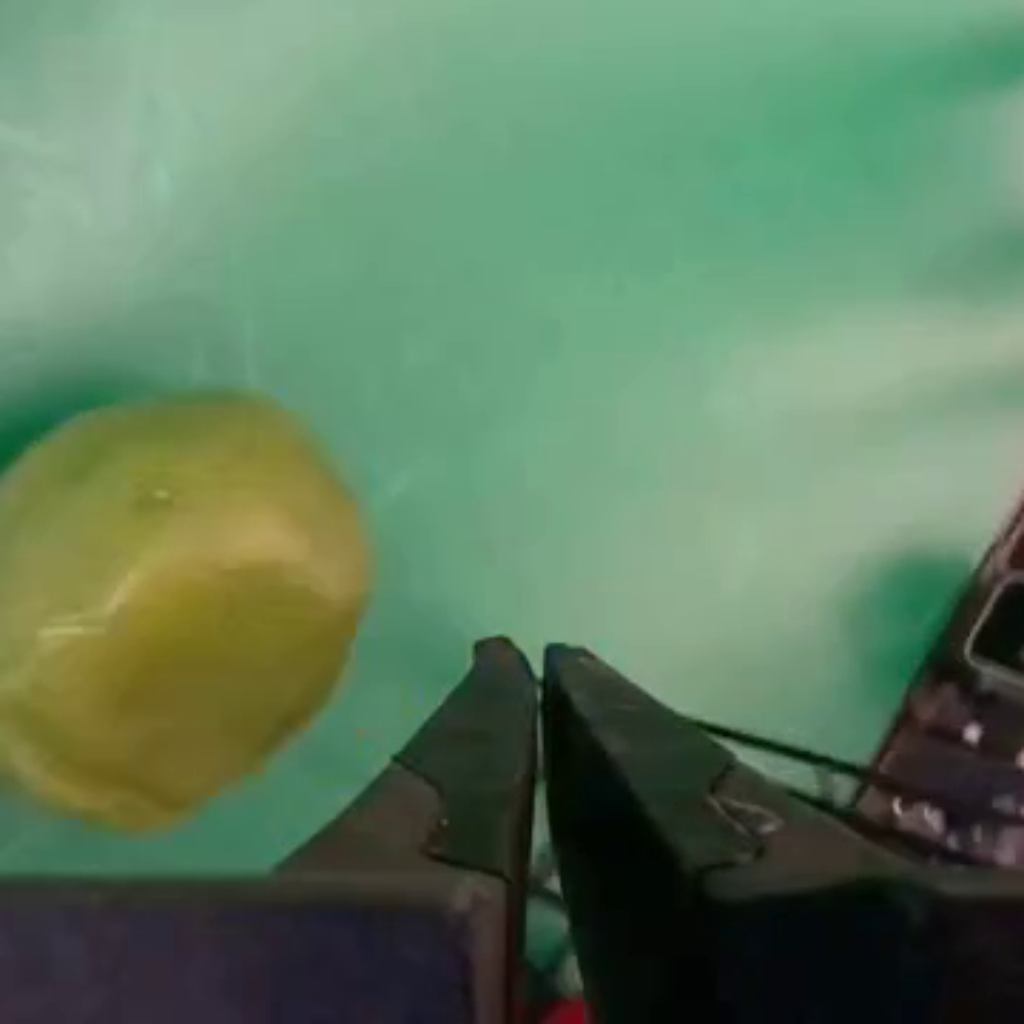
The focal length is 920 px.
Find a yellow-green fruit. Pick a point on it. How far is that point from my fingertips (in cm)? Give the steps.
Where the fingertips would meet: pixel (539, 683), depth ≈ 11.0 cm
Yellow-green fruit: pixel (143, 604), depth ≈ 9.5 cm
Forward = object depth - fingertip depth = 9.5 - 11.0 = -1.5 cm
Right of the fingertips ≈ -4.2 cm
Down from the fingertips ≈ -1.1 cm
Straight-line distance = √(forward² + right² + down²) = √((-1.5)² + (-4.2)² + (-1.1)²) = 4.6 cm
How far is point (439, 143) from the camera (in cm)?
14.6
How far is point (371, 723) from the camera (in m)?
0.169
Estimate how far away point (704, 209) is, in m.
0.190
